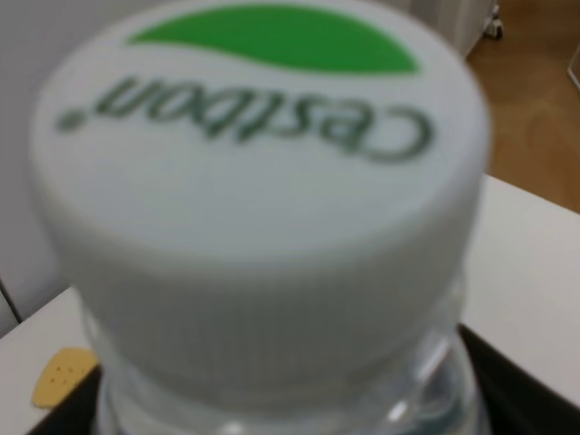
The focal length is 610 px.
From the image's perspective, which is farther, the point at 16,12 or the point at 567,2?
the point at 567,2

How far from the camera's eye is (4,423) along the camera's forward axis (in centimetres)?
37.4

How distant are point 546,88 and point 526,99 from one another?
0.117 meters

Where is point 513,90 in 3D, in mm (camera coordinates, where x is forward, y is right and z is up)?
(2012, 731, 418)

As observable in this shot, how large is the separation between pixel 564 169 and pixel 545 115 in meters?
0.283

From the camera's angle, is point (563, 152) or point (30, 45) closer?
point (30, 45)

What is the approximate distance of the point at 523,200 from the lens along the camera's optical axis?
588mm

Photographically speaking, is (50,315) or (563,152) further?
(563,152)

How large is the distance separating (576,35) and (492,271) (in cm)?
220.2

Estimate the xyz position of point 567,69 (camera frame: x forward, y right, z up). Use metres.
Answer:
(2.132, 0.963, 0.512)

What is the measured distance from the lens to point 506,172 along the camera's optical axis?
1.675 metres

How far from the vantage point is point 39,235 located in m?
0.493

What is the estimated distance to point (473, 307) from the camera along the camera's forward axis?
1.569 ft

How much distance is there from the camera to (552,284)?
0.504 m

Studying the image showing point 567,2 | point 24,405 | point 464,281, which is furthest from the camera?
point 567,2

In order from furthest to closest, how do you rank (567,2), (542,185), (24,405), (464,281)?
(567,2) > (542,185) > (464,281) > (24,405)

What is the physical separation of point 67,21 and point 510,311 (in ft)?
1.298

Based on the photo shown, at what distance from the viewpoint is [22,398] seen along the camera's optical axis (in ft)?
1.269

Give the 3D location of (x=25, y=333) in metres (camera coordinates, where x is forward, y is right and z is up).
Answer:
(0.424, -0.181, -0.080)

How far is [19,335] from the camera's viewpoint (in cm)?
42.2

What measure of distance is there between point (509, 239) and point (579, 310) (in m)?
0.086

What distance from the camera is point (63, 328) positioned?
0.431 meters

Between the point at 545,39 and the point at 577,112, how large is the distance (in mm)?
525
